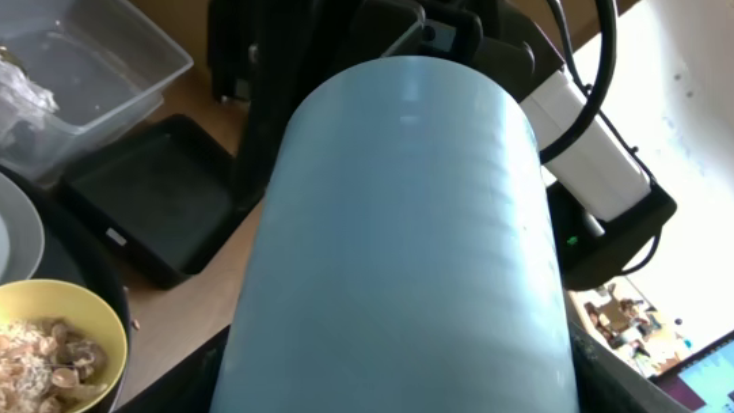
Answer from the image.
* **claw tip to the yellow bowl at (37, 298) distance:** 42 centimeters.
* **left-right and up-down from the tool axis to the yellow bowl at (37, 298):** Left by 31 centimeters; down by 18 centimeters.
